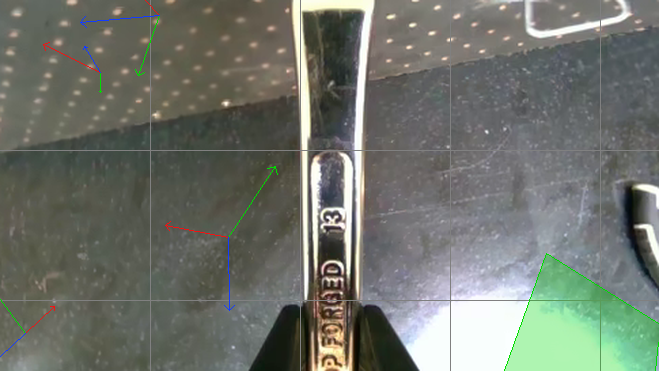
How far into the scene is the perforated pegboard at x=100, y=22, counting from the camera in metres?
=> 0.20
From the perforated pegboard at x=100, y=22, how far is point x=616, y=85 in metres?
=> 0.32
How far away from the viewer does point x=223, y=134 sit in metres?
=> 0.32
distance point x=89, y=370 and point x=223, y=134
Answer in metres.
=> 0.19
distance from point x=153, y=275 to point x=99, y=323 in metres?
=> 0.05
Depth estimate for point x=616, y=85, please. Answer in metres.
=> 0.30
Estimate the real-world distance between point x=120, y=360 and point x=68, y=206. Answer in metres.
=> 0.12
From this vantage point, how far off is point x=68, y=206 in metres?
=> 0.33
